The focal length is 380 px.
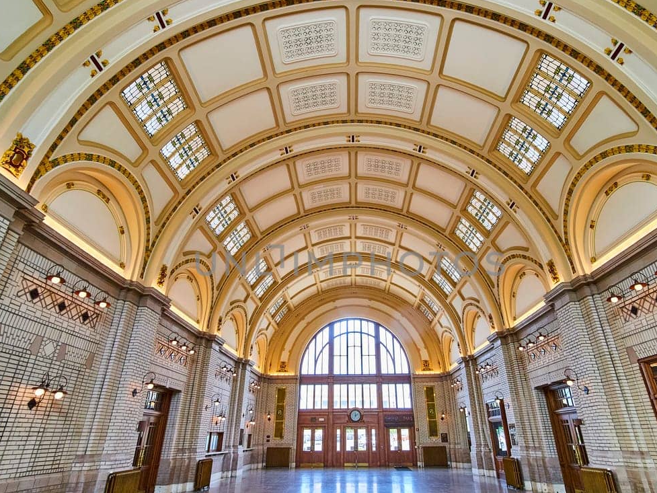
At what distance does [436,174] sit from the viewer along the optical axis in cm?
1362

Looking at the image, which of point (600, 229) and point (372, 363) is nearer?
point (600, 229)

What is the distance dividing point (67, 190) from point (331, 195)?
9.90m

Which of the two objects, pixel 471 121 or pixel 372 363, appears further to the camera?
pixel 372 363

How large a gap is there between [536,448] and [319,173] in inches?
492

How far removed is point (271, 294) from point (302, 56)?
1332 centimetres

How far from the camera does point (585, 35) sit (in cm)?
740

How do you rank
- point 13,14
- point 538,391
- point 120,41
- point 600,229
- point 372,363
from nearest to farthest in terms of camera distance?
point 13,14, point 120,41, point 600,229, point 538,391, point 372,363

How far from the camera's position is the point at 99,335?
957cm

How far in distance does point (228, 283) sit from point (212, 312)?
1.33 metres

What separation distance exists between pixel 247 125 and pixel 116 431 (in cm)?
883

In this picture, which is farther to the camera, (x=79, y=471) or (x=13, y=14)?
(x=79, y=471)

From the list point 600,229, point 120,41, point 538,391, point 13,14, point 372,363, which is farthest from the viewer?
point 372,363

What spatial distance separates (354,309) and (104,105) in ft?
69.5

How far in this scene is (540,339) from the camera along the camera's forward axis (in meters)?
12.5

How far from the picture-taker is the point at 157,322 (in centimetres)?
1117

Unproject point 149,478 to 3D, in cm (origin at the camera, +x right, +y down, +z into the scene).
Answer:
(-562, 742, 1220)

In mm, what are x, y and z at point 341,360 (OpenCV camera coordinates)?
(1098, 8142, 26821)

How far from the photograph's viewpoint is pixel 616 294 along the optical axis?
8990mm

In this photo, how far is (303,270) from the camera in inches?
843

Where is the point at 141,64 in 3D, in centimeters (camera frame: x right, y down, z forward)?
(-390, -383, 847)

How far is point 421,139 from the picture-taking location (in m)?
12.1

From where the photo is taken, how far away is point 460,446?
21735 mm
